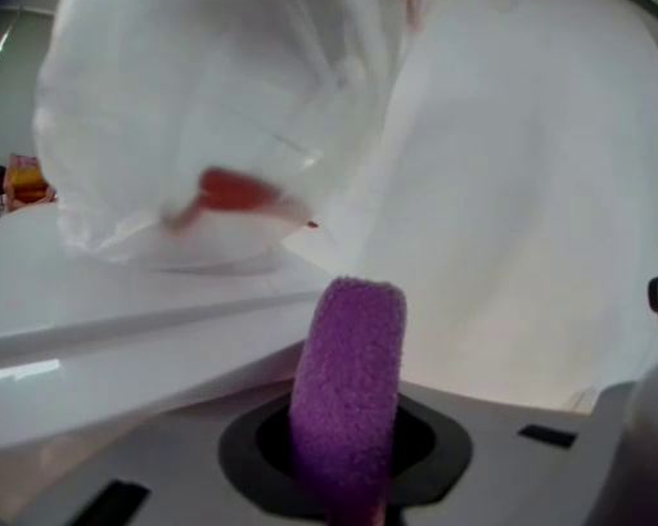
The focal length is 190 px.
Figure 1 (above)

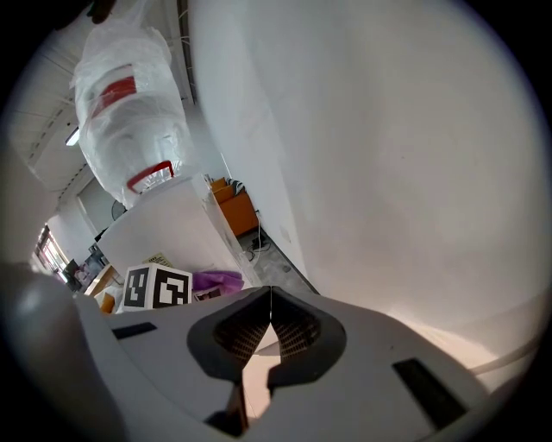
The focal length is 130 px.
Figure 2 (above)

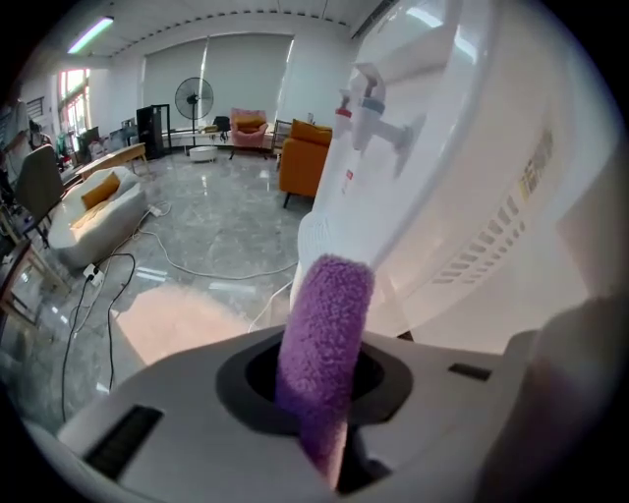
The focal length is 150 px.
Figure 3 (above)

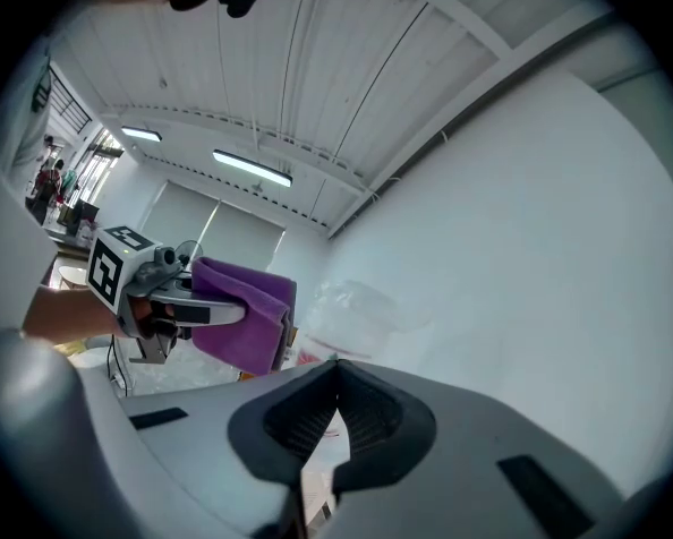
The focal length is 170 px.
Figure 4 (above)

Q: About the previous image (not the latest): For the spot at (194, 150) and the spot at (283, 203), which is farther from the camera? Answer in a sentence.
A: Between the spot at (194, 150) and the spot at (283, 203), the one lying at greater depth is the spot at (194, 150).
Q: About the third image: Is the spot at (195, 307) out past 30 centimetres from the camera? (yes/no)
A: yes
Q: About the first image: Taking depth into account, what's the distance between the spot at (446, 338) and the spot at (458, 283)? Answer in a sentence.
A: In the real scene, the spot at (446, 338) and the spot at (458, 283) are separated by 12.5 centimetres, point to point.
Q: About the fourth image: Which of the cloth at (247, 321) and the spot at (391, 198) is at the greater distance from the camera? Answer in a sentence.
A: Between the cloth at (247, 321) and the spot at (391, 198), the one lying at greater depth is the spot at (391, 198).
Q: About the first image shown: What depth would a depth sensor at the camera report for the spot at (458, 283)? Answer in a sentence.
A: The spot at (458, 283) has a depth from the camera of 35.2 centimetres.
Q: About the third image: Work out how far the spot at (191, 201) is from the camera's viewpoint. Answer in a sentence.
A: The distance from the camera to the spot at (191, 201) is 102.2 centimetres.
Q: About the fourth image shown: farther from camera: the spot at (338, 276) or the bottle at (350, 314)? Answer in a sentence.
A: Depth comparison of the spot at (338, 276) and the bottle at (350, 314): the farther is the spot at (338, 276).
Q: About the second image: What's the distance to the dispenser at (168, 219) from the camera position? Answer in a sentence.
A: From where the picture was taken, the dispenser at (168, 219) is about 20.0 centimetres away.
